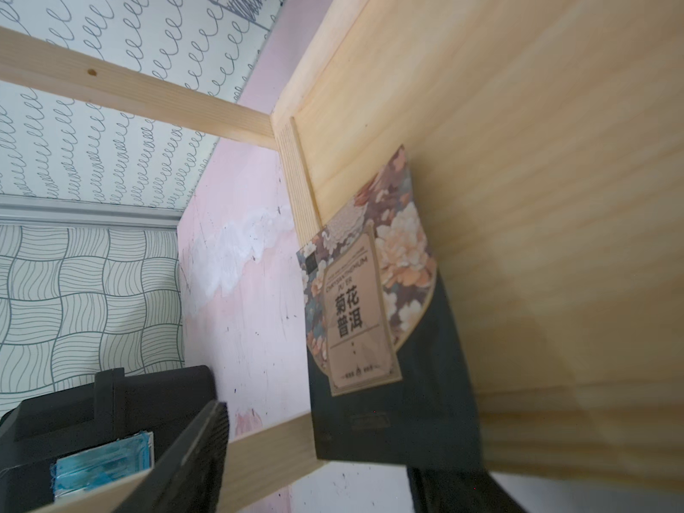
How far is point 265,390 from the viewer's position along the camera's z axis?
232 millimetres

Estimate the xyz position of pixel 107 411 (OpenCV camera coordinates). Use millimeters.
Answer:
(-216, 133, 244)

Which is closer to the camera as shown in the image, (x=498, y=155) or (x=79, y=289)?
(x=498, y=155)

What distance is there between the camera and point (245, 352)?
26.4 cm

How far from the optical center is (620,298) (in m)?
0.067

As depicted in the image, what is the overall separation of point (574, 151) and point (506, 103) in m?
0.022

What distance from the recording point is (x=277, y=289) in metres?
0.219

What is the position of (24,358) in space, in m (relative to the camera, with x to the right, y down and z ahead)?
(-0.440, 0.131, 0.352)

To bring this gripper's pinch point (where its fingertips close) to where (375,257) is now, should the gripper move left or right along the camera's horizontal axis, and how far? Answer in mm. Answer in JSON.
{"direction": "right", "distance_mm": 21}

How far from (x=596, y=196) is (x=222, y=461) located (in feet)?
0.392

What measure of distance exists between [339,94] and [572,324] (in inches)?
4.72

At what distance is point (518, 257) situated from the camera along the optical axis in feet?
0.266

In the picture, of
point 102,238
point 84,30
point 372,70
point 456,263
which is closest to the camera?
point 456,263

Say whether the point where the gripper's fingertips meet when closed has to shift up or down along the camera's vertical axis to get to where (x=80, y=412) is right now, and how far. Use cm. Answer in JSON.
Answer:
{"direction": "down", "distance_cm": 8.1}

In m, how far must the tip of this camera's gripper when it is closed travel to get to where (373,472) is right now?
0.076

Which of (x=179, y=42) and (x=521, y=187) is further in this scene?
(x=179, y=42)

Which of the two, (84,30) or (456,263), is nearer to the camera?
(456,263)

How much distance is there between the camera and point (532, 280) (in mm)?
79

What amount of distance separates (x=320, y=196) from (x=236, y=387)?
22.1cm

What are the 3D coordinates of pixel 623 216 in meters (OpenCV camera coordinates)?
(0.058, -0.008, 0.067)

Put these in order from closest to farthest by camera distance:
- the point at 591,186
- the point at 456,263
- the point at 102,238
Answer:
the point at 591,186 < the point at 456,263 < the point at 102,238

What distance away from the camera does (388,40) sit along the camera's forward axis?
0.376 feet

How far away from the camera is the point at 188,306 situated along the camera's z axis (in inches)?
16.44

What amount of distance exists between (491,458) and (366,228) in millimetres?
73

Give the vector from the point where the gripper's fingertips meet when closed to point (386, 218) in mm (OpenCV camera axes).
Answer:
(25, -61, 4)

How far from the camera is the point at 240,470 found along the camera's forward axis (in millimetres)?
97
